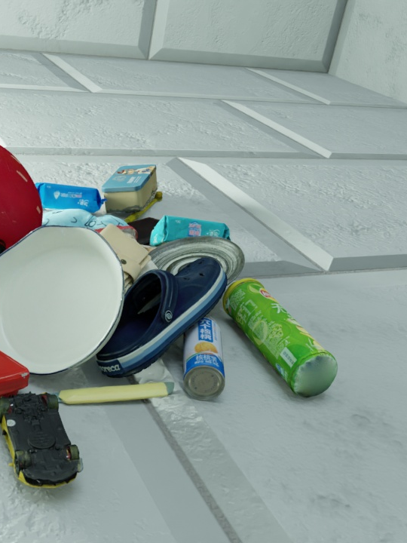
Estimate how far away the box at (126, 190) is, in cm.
144.5
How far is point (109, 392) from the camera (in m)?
0.853
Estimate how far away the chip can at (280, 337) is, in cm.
99.0
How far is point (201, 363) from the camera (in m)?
0.906
